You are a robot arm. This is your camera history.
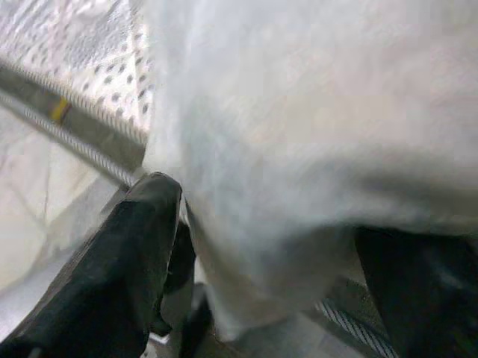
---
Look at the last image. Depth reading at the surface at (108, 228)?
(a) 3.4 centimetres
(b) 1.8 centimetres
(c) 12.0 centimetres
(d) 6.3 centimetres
(d) 6.3 centimetres
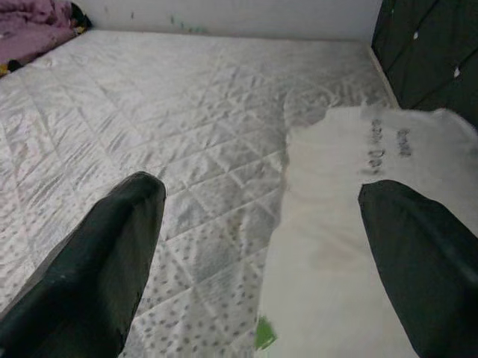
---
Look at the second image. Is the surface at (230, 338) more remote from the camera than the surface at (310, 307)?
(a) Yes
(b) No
(a) Yes
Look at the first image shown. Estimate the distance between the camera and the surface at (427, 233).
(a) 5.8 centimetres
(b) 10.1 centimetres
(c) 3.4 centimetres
(a) 5.8 centimetres
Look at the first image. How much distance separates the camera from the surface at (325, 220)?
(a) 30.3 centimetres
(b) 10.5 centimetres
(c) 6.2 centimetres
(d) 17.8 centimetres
(c) 6.2 centimetres
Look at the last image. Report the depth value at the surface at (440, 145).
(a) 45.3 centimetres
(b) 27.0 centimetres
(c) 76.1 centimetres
(a) 45.3 centimetres
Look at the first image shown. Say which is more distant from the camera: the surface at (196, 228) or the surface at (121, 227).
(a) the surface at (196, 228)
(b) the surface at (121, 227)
(a) the surface at (196, 228)
